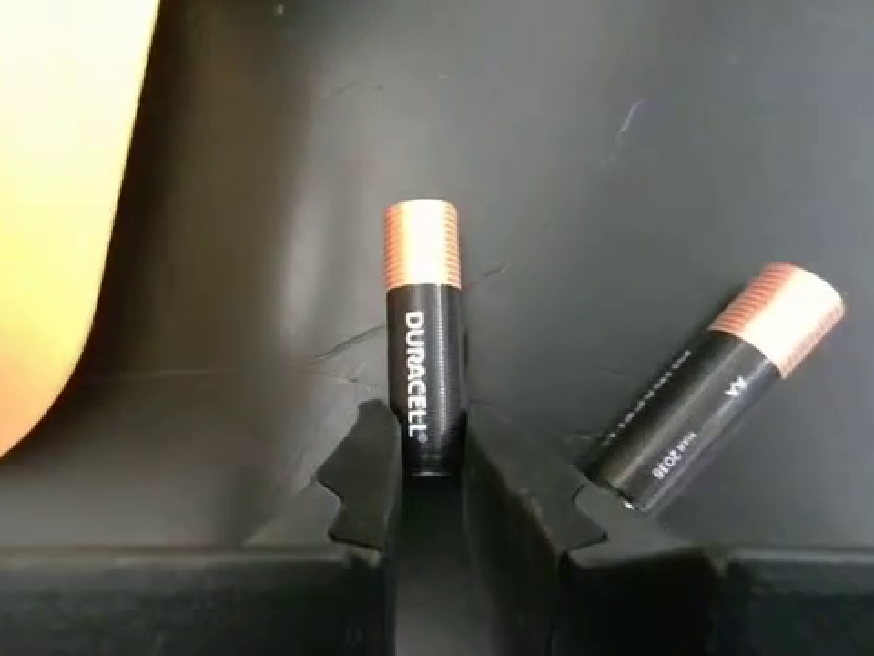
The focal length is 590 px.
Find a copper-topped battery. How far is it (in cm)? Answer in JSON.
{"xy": [423, 252], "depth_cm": 10.5}
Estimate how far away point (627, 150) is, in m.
0.121
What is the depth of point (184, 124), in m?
0.137
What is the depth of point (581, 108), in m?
0.124
